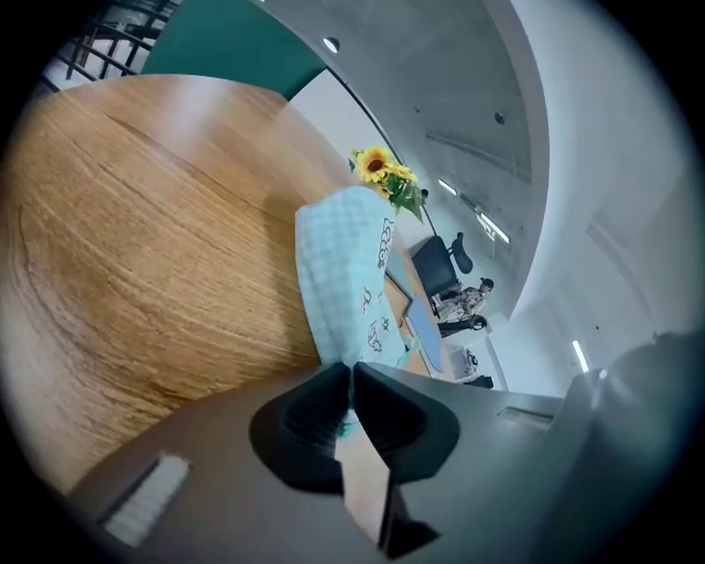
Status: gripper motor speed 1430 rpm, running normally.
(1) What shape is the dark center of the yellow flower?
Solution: Round
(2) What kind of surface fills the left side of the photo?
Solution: A brown wood-grain tabletop
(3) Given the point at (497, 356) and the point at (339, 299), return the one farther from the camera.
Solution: The point at (497, 356)
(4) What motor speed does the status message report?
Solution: 1430 rpm
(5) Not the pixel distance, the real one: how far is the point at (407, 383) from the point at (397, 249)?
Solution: 56.5 centimeters
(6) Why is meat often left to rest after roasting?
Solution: Resting helps the meat keep more of its juices when it is cut.
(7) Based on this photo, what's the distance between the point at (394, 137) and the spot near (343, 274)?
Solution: 579.7 centimeters
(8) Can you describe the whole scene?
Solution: A black gripper reaches toward a light blue checked cloth with printed designs on a wood-grain tabletop. Yellow sunflowers with green leaves are beyond the cloth. In the background is an indoor room with a black chair, white walls and ceiling lights.
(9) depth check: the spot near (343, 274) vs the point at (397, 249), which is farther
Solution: The point at (397, 249)
